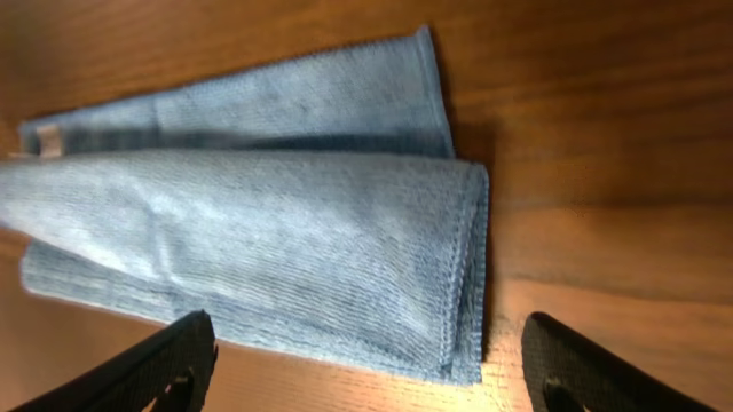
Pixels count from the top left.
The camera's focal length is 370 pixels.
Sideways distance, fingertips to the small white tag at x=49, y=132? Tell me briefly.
Should be 20.5 centimetres to the left.
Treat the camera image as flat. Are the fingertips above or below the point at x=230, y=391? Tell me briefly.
The fingertips appear above the point at x=230, y=391 in the camera image.
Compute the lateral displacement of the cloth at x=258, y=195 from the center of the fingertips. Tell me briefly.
Looks like 4.0 centimetres to the left.
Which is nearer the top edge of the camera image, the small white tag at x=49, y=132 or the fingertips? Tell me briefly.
The small white tag at x=49, y=132 is closer to the top edge than the fingertips.
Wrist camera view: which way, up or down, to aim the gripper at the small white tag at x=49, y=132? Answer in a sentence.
Go up.
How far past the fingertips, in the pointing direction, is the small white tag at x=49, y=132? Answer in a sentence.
I'd say 16.4 centimetres.
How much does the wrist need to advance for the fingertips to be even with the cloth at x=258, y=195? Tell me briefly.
5.9 centimetres ahead.
